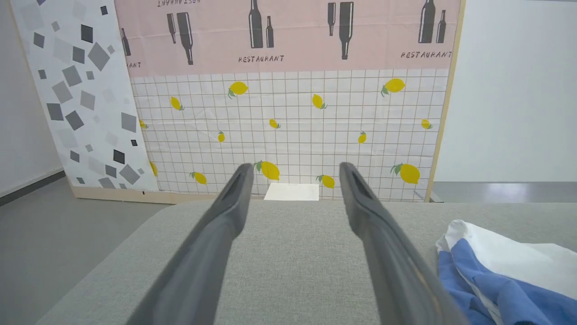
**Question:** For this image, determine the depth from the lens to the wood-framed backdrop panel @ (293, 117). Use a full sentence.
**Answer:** From where the picture was taken, the wood-framed backdrop panel @ (293, 117) is about 35.7 in away.

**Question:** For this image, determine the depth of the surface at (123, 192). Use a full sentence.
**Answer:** From where the picture was taken, the surface at (123, 192) is about 45.8 in away.

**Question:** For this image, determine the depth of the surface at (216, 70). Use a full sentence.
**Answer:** From where the picture was taken, the surface at (216, 70) is about 34.5 in away.

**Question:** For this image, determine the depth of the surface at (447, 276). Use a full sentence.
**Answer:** From where the picture was taken, the surface at (447, 276) is about 10.3 in away.

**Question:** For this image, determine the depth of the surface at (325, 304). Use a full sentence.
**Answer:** From where the picture was taken, the surface at (325, 304) is about 9.6 in away.

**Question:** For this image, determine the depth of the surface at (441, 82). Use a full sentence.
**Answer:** From where the picture was taken, the surface at (441, 82) is about 31.2 in away.

